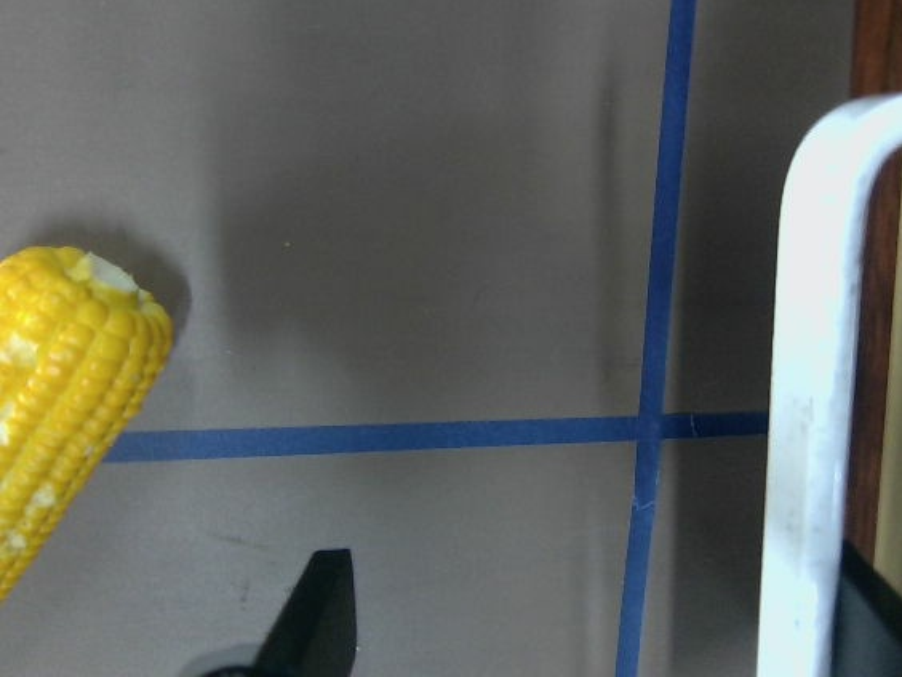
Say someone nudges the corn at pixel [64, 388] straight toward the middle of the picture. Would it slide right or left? right
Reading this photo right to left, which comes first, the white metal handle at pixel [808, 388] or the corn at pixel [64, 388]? the white metal handle
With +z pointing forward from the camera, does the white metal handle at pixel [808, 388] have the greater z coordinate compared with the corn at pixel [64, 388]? no
